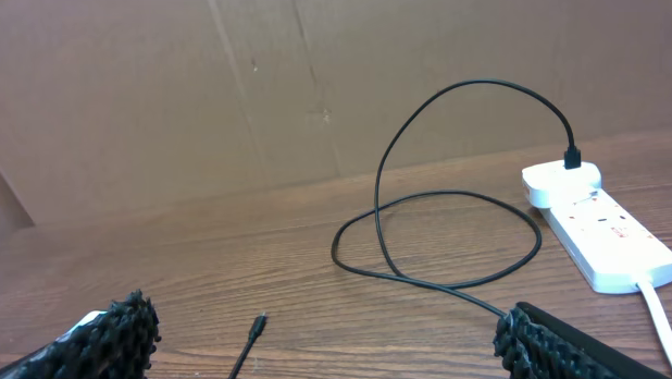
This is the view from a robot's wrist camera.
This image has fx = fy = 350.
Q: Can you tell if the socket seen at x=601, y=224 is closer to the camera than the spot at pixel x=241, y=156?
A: yep
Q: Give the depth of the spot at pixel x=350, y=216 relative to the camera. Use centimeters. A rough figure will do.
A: I'd estimate 52 cm.
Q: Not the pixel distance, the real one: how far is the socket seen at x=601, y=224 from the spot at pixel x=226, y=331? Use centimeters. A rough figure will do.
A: roughly 39 cm
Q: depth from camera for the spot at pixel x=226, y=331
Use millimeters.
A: 372 mm or so.
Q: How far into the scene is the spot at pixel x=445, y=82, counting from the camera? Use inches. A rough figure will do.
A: The depth is 22 in.
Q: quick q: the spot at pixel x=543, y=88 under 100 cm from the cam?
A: yep
